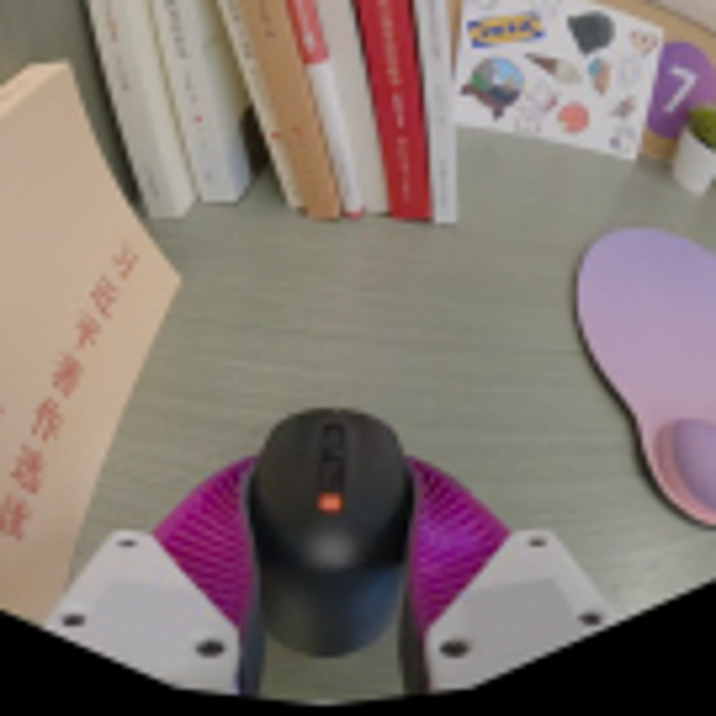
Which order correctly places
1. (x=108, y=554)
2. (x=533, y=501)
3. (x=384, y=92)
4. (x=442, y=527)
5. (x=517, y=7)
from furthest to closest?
(x=517, y=7) → (x=384, y=92) → (x=533, y=501) → (x=442, y=527) → (x=108, y=554)

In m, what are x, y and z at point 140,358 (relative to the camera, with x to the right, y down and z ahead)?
(-0.117, 0.003, 0.232)

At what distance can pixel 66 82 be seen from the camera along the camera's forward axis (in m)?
0.153

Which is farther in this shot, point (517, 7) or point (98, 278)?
point (517, 7)

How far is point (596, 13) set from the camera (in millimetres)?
292

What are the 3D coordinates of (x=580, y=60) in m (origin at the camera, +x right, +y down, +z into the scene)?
(0.218, -0.265, 0.331)

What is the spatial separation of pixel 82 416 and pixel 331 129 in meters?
0.210

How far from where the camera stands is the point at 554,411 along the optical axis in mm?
235

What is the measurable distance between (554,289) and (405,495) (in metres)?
0.210

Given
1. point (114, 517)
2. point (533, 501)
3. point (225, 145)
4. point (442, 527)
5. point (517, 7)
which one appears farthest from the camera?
point (517, 7)

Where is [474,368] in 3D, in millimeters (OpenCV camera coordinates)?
(63, 7, 247)

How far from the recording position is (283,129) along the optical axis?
24.9 cm

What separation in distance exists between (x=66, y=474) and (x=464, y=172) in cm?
34.7

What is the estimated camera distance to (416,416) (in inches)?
9.04

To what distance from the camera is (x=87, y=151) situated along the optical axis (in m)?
0.181

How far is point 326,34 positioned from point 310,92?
36 mm

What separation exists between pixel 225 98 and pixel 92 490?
0.788 feet

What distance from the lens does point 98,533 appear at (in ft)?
0.593

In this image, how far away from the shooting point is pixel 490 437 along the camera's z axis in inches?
8.88

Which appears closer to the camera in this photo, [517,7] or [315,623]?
[315,623]

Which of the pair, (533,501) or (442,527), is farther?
(533,501)

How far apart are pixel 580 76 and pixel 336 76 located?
10.85 inches

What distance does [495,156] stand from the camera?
0.368m
